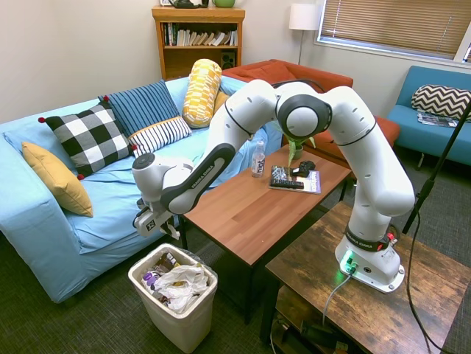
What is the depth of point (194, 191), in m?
0.773
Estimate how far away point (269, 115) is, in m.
0.747
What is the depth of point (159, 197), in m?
0.873
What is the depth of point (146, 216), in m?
0.901
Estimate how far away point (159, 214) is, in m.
0.941
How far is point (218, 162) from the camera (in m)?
0.745
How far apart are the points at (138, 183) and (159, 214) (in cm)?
15.6
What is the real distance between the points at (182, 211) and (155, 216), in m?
0.177
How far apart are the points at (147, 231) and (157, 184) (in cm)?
18.0
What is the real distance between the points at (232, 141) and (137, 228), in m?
0.418
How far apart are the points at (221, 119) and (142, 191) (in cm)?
32.1
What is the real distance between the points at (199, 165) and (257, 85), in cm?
24.6
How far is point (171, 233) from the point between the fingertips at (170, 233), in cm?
1.8
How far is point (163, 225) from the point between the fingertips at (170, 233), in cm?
8.3
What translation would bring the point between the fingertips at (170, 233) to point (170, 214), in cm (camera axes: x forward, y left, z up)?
-7.4, -1.7, 7.8
